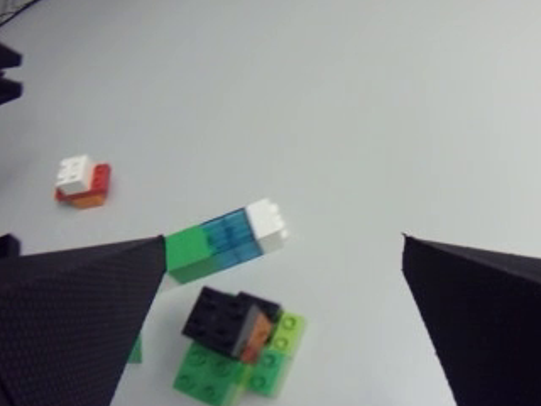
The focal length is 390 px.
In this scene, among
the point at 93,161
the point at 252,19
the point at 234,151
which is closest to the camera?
the point at 234,151

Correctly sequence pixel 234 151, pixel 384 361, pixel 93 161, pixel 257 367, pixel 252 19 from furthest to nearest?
pixel 252 19 > pixel 93 161 > pixel 234 151 > pixel 384 361 > pixel 257 367

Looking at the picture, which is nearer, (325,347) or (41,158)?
(325,347)

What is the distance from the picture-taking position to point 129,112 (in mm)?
446

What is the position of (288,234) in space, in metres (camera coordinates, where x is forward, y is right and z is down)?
(0.326, 0.015, 0.027)

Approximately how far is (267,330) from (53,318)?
0.188m

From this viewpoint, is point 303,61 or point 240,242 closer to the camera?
point 240,242

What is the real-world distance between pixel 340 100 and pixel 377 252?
175mm

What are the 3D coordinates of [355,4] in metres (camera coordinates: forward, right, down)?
(0.485, 0.121, -0.280)

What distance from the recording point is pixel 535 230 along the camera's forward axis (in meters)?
0.278

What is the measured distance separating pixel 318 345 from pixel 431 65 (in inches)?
13.00

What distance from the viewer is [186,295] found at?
31.3cm

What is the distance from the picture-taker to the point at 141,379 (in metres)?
0.279

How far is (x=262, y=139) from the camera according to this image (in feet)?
1.262

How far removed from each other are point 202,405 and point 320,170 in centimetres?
22.9

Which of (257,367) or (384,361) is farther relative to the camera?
(384,361)

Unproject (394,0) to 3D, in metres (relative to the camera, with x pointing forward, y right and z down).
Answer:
(0.476, 0.178, -0.286)

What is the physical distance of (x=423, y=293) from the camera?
4.00 inches

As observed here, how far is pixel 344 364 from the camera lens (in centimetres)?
26.3

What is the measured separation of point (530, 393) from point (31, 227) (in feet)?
1.500

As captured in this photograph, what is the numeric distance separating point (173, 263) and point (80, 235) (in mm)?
136

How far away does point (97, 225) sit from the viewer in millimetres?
365

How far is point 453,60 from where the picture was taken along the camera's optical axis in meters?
0.396
